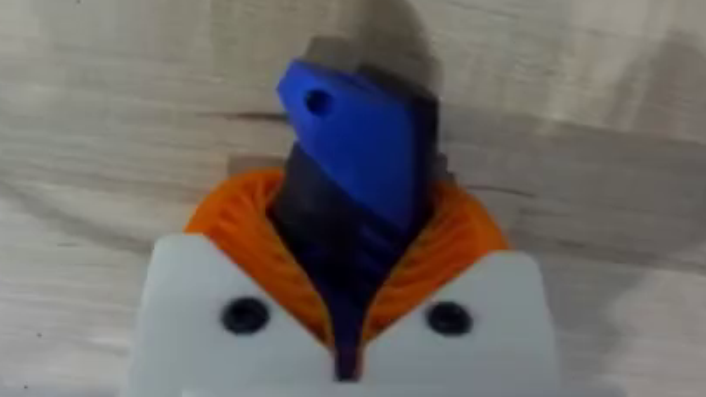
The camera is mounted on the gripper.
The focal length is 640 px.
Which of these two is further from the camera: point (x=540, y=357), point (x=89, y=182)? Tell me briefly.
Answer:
Point (x=89, y=182) sits farther back.
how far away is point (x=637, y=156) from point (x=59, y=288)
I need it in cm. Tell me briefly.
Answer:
It's about 19.3 cm.
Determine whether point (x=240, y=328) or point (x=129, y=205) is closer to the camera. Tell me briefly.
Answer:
Point (x=240, y=328) is closer to the camera.
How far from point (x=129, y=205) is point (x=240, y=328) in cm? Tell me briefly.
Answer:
About 8.0 cm.
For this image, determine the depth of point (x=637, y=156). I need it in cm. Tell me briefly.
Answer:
Estimated at 20.4 cm.
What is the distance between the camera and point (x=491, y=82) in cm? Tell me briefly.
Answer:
It's 18.9 cm away.
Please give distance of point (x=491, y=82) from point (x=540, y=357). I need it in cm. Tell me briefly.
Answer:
Just about 8.8 cm.
